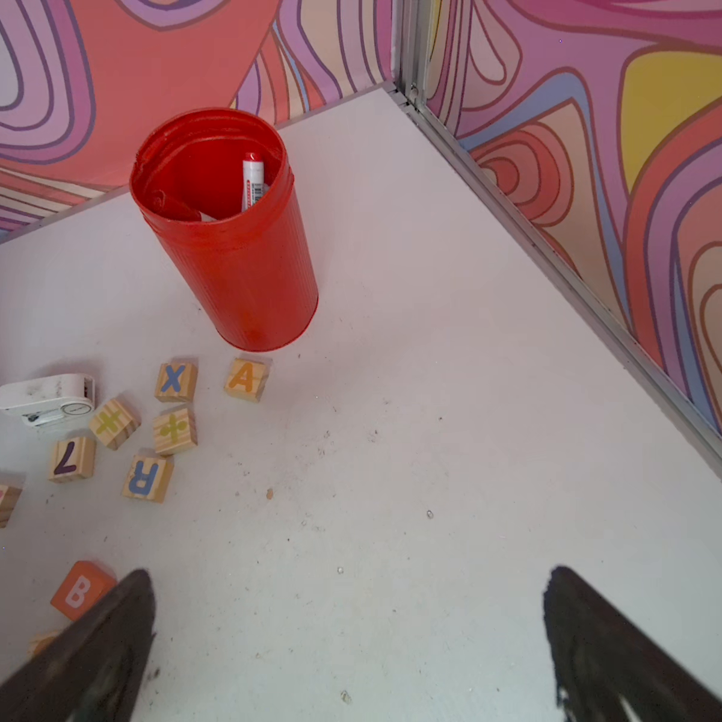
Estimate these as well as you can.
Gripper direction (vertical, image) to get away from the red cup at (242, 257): down.
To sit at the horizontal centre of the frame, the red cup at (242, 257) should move right.
